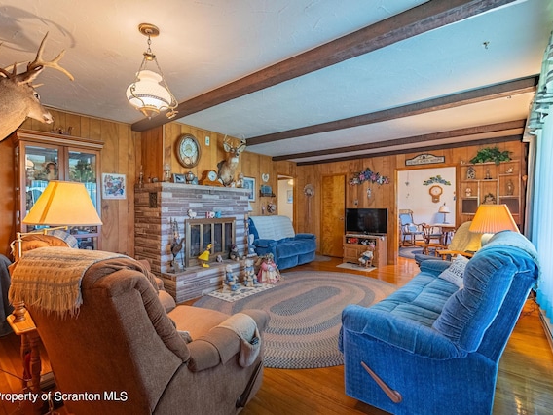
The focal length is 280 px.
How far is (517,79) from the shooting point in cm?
284

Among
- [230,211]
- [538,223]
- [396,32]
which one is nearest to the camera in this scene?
[396,32]

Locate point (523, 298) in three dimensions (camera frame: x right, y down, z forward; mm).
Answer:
(1225, 454, 1430)

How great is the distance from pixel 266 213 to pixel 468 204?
4.11m

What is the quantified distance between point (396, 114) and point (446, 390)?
3047 millimetres

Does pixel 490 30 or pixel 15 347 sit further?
pixel 15 347

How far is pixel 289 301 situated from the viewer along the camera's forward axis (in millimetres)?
3650

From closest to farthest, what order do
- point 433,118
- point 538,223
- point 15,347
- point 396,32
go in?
point 396,32, point 15,347, point 538,223, point 433,118

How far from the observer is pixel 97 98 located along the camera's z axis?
3.09 metres

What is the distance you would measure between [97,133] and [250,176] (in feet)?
10.1

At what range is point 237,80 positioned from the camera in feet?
8.86

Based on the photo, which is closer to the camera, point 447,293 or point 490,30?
point 490,30

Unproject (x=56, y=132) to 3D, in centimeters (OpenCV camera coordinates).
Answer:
(-275, -94, 336)

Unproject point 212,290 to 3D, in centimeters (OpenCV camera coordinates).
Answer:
(-95, 123, 406)

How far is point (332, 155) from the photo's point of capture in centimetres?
656

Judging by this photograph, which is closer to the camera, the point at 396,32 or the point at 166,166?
the point at 396,32

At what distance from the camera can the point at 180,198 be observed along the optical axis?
13.1ft

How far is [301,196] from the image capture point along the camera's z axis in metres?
7.55

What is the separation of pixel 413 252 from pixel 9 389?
26.9ft

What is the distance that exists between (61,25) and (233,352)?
2388mm

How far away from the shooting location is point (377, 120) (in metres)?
3.78

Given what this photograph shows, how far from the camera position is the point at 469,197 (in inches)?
216

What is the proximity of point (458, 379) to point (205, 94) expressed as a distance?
3127mm
